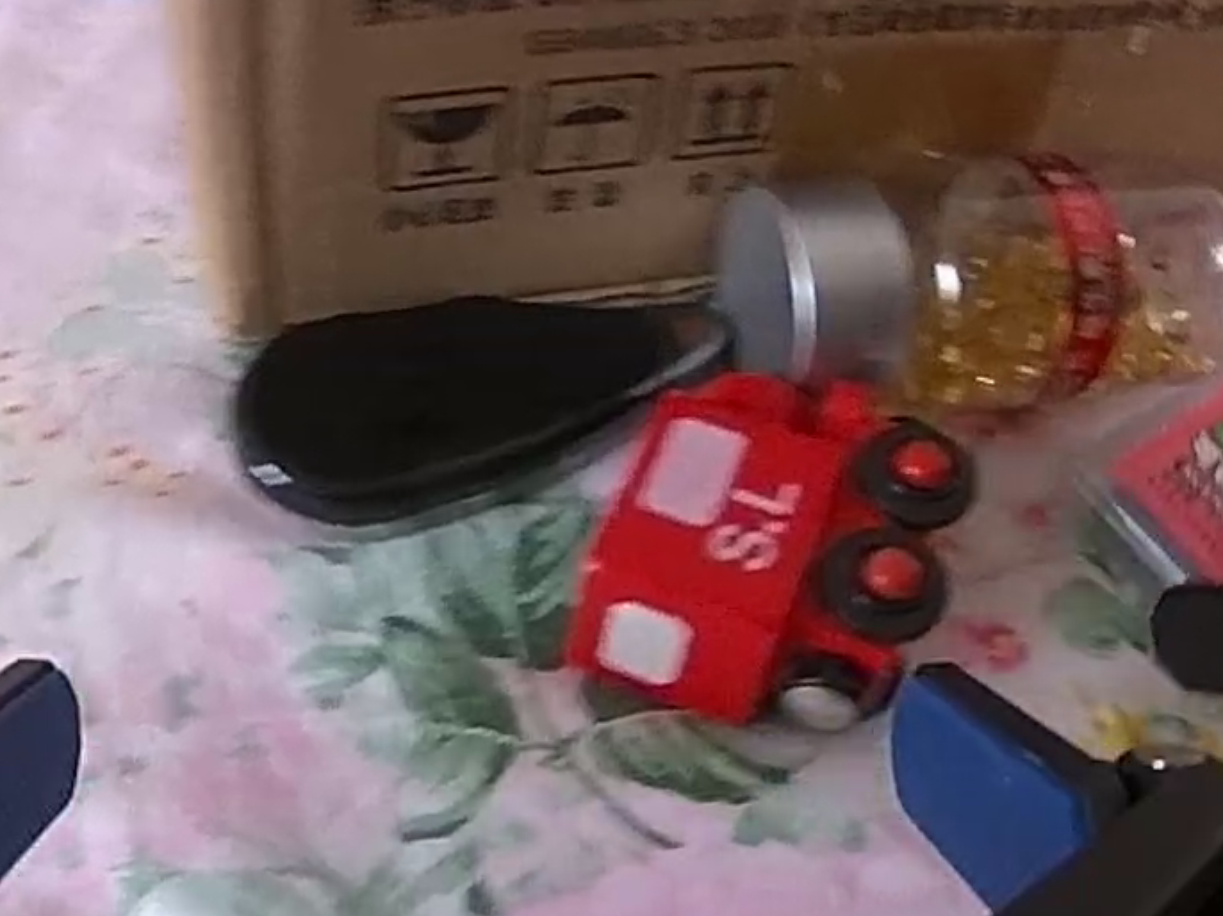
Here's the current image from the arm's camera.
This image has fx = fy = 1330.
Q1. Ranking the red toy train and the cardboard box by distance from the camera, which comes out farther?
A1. the cardboard box

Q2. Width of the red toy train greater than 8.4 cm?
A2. no

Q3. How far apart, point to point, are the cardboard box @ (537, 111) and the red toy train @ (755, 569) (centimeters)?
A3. approx. 7.9 cm

